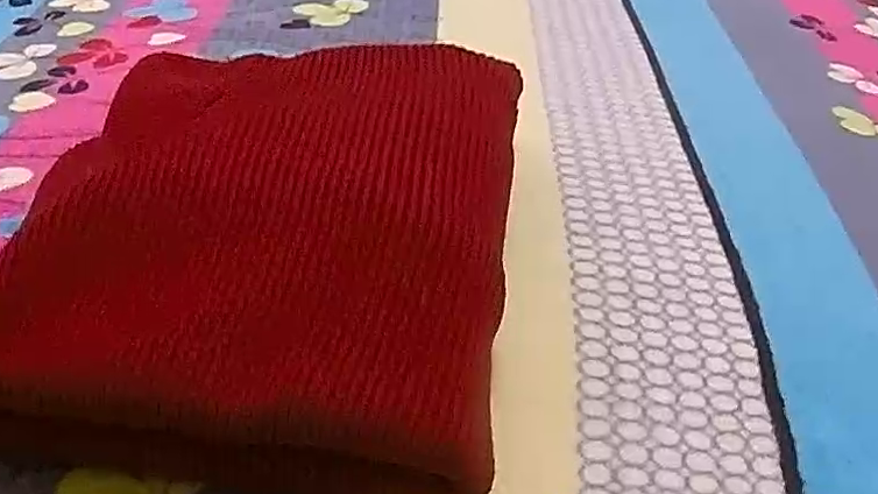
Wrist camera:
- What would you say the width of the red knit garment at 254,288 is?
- 23.4 cm.
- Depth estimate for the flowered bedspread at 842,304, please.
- 47.6 cm.
